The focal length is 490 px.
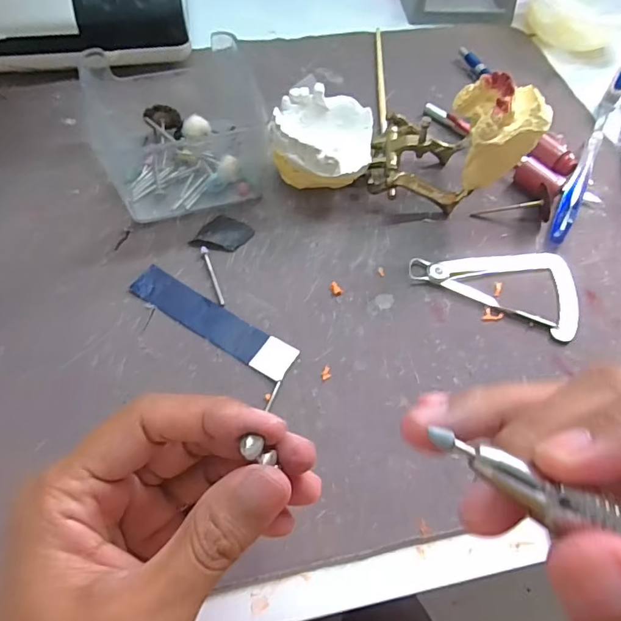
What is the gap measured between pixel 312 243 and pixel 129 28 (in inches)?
8.12

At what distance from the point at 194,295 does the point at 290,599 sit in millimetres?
161

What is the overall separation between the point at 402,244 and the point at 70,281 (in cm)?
19.9

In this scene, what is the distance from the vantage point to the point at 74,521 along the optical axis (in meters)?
0.15

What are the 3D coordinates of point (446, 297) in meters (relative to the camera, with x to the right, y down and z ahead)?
(0.080, -0.008, 0.286)

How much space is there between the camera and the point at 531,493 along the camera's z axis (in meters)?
0.10

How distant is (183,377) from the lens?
9.95 inches

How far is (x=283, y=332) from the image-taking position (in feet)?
0.88

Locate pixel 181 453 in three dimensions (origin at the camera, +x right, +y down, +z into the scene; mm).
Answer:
(-45, 50, 170)

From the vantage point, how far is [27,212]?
30.2 cm

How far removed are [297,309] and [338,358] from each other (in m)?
0.04

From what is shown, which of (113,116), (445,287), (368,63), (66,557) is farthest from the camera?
(368,63)

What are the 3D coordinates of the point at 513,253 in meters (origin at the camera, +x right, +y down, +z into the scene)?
(0.127, -0.036, 0.305)

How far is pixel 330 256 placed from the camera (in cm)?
29.9

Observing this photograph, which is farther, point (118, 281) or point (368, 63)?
point (368, 63)

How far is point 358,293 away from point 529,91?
0.15 meters

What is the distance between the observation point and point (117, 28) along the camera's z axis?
0.34 metres

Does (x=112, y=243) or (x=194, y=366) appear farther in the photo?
(x=112, y=243)

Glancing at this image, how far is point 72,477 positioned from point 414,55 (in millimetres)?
403

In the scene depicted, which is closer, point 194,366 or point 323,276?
point 194,366

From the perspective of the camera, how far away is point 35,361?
254 mm

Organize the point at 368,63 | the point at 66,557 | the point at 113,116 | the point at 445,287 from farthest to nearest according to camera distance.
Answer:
the point at 368,63
the point at 113,116
the point at 445,287
the point at 66,557

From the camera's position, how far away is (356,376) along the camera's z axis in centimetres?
25.9
